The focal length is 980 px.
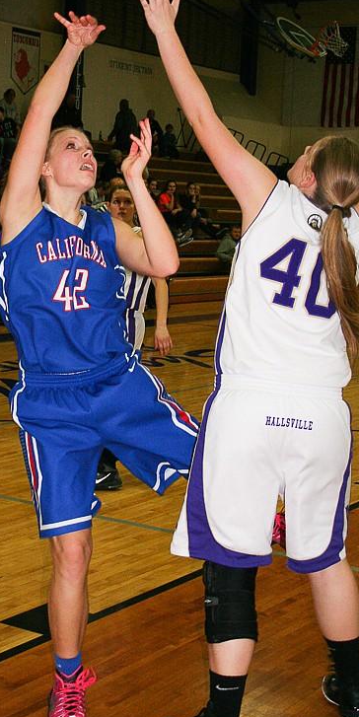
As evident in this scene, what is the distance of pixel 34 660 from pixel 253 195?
1642mm

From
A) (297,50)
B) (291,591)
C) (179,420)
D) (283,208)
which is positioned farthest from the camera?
(297,50)

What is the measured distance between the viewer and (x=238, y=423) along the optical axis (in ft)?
7.88

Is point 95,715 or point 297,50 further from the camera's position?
point 297,50

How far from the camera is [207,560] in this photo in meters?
2.52

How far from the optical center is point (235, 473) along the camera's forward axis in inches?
94.4

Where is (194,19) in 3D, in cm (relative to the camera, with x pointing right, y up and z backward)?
(35, 774, -2235)

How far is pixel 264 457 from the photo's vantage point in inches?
94.6

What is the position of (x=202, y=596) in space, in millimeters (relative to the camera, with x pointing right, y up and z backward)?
(87, -895, -3687)

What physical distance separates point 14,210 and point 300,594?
192 cm

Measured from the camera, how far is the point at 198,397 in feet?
25.0

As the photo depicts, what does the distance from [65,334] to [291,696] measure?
4.10 feet

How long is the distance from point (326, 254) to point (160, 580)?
1892mm

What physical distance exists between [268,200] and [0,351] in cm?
737

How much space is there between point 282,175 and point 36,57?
632 centimetres

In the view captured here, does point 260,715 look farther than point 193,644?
No

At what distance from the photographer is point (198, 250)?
17.1 metres

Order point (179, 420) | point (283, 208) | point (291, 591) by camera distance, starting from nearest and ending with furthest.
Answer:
point (283, 208) < point (179, 420) < point (291, 591)

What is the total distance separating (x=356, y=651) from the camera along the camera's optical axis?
2684 mm

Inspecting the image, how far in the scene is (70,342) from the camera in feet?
8.84

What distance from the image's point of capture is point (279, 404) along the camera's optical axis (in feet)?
7.90

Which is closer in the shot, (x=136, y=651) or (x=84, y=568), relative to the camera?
(x=84, y=568)

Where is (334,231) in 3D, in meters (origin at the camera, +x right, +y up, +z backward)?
(0.38, 0.31, -2.39)
